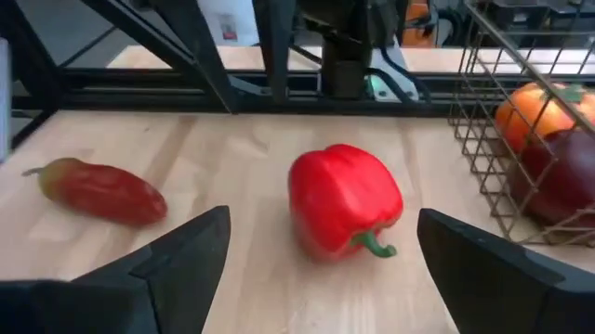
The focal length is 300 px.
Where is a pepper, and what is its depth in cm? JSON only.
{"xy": [344, 199], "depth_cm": 18.6}
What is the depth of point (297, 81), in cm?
38.0
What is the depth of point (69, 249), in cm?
23.8
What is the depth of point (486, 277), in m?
0.07
